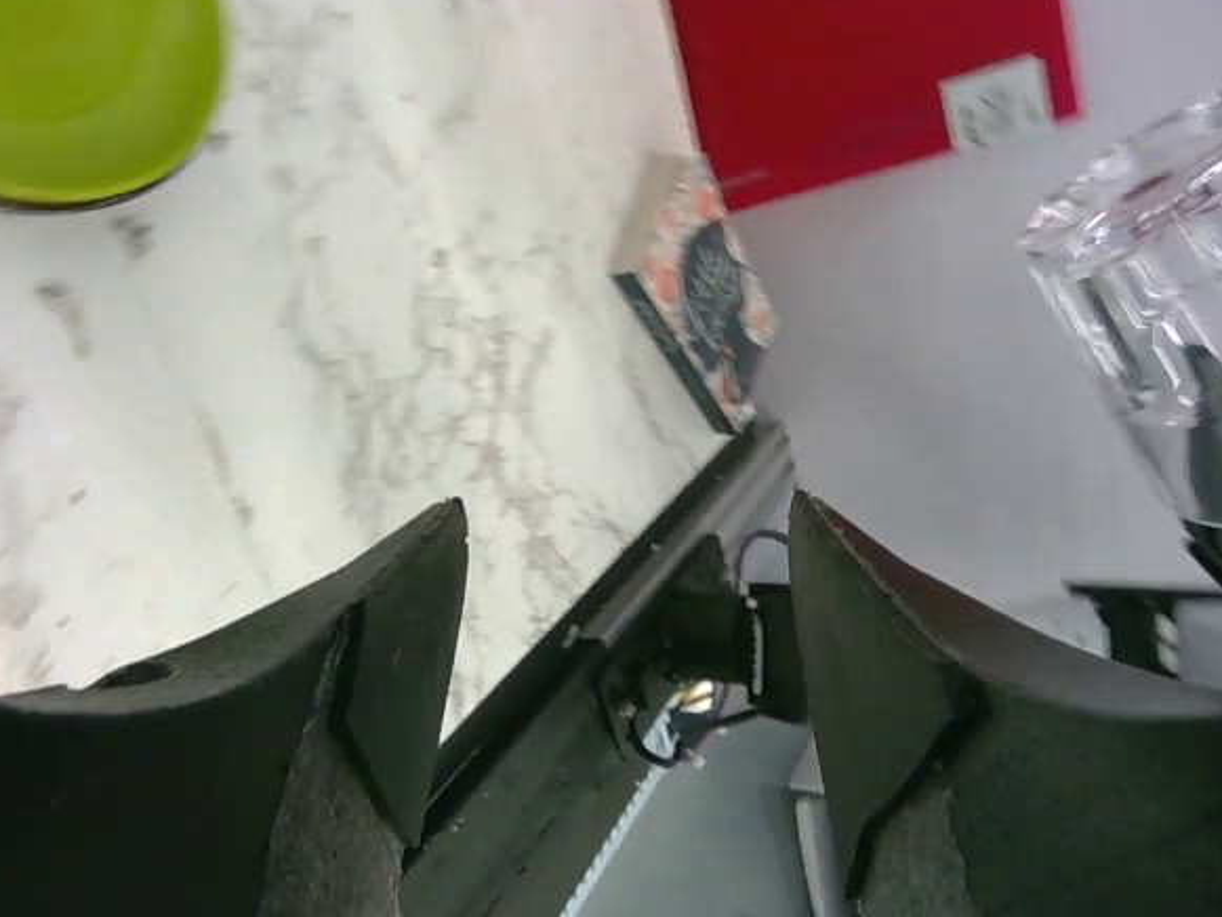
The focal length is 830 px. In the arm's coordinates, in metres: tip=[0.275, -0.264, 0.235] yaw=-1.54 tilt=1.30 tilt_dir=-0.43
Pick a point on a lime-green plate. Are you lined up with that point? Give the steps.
Lime-green plate: at (87, 45)
Going straight down, the gripper lands at: (52, 534)
Offset right in the image ≈ -0.011 m (measured in the arm's xy plane; from this camera angle, the point appears right of the landing spot)
Offset up in the image ≈ 0.166 m
Image right, in the arm's axes = (cos(yaw), sin(yaw)) = (cos(-1.54), sin(-1.54)) = (0.031, -1.000)
Image up, in the arm's axes = (-sin(yaw), cos(yaw)) = (1.000, 0.031)
Move = offset right × image right + offset up × image up = -0.011 × (0.031, -1.000) + 0.166 × (1.000, 0.031) = (0.166, 0.016) m
Goal = tip + move = (0.275, -0.264) + (0.166, 0.016) = (0.441, -0.248) m
Length of the move = √(0.166² + 0.016²) = 0.167 m
Lined up (within 0.02 m)? 0.167 ≥ 0.02, so no
